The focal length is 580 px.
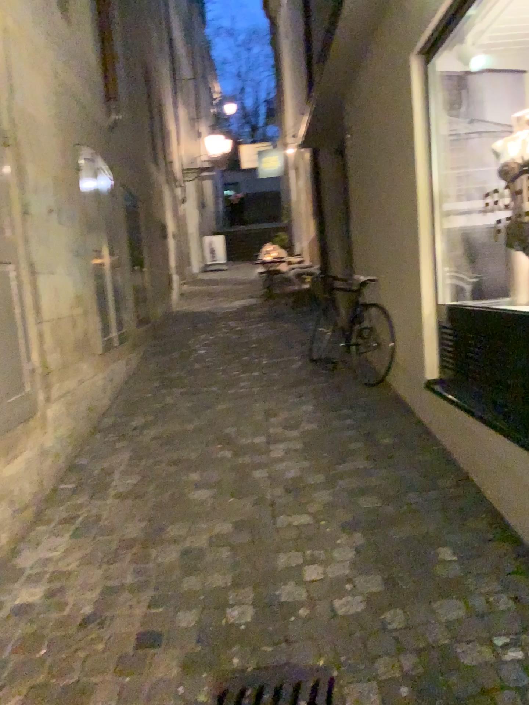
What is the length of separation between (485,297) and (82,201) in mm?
3005

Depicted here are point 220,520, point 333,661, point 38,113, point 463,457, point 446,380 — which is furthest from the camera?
point 38,113

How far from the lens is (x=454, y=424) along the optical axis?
9.96ft

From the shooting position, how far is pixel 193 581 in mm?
2285

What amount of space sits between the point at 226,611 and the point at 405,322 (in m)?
2.40

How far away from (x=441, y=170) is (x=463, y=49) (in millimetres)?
644

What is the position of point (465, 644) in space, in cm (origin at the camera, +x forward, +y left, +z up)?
(182, -63, -94)

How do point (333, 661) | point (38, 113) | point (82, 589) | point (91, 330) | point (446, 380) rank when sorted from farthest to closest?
1. point (91, 330)
2. point (38, 113)
3. point (446, 380)
4. point (82, 589)
5. point (333, 661)

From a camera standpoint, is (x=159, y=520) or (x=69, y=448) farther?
(x=69, y=448)

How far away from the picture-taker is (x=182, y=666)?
1852mm

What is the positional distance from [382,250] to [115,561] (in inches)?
115

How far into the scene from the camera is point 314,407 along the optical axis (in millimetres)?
4262

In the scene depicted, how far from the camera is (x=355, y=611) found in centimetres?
203

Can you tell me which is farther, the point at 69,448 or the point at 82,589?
the point at 69,448

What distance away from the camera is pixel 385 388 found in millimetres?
4449

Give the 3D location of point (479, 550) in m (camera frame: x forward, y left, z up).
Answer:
(2.29, -0.85, -0.81)

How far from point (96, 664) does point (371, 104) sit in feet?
13.0

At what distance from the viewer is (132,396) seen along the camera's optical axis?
4.77 meters

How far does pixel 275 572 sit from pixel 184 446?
1.52 m

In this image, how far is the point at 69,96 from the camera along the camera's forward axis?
4262mm

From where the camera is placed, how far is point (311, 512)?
2760mm

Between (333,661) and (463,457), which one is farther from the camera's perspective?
(463,457)

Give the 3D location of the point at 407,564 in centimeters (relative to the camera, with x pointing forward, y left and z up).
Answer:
(226, -56, -85)
